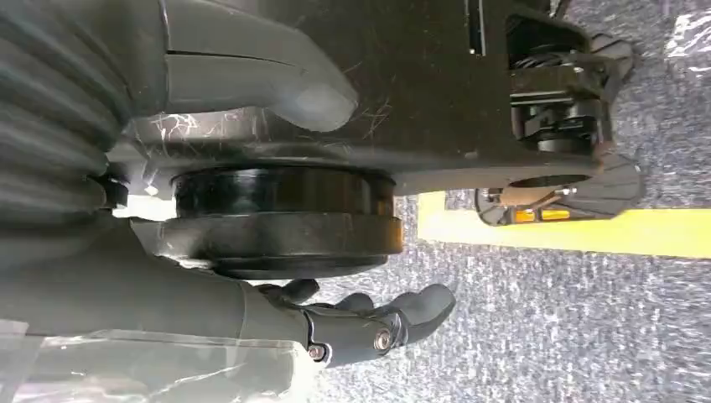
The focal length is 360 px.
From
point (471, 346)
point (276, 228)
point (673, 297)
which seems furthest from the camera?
point (471, 346)

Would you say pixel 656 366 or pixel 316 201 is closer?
pixel 316 201

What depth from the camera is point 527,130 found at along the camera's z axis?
0.143m

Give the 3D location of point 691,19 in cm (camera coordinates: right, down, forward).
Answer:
(24.2, -13.3, 26.1)

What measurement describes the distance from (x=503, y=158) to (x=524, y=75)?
29mm

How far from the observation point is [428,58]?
105 millimetres

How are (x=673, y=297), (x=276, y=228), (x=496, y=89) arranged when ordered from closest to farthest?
(x=276, y=228) → (x=496, y=89) → (x=673, y=297)

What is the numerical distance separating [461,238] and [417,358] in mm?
144

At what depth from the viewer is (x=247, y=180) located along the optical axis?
94 mm

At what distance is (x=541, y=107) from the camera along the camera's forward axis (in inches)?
5.34

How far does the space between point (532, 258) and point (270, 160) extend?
310 millimetres

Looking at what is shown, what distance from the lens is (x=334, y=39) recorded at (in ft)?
0.315

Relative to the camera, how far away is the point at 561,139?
13.5 centimetres

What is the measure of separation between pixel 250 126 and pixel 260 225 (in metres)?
0.025

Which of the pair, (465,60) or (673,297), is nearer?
(465,60)

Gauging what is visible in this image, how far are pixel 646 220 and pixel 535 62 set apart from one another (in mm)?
231

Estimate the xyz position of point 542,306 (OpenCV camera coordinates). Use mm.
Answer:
(168, 92, 325)

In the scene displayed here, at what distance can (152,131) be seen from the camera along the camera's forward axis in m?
0.091

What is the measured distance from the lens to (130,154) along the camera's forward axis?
9.4 centimetres

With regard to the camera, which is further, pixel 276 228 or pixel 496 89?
pixel 496 89

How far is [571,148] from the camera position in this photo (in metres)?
0.133

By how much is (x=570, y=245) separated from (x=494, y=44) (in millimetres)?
261

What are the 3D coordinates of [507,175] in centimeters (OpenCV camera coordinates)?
(5.4, -1.0, 13.0)
